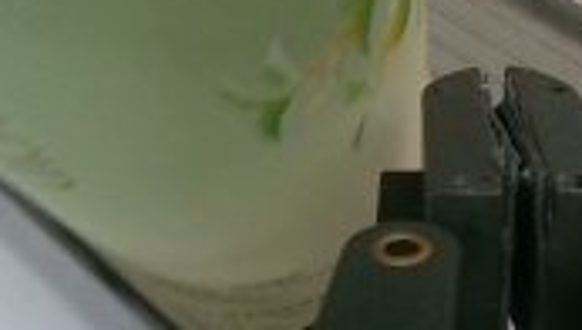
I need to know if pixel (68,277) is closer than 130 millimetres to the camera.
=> No
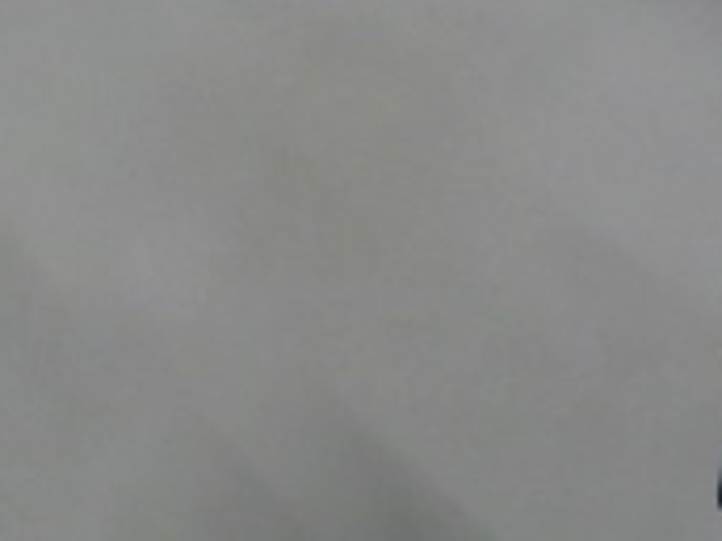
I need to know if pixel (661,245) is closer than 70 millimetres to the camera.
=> No
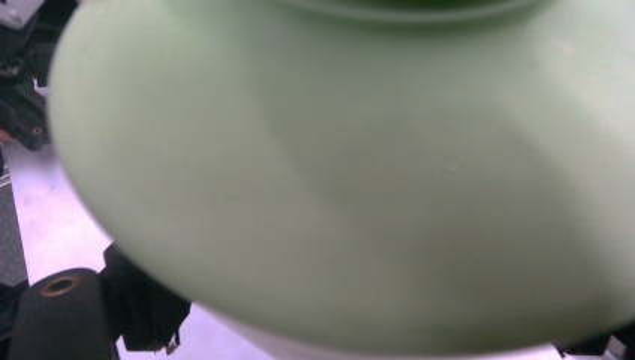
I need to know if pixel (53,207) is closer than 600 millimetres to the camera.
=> Yes
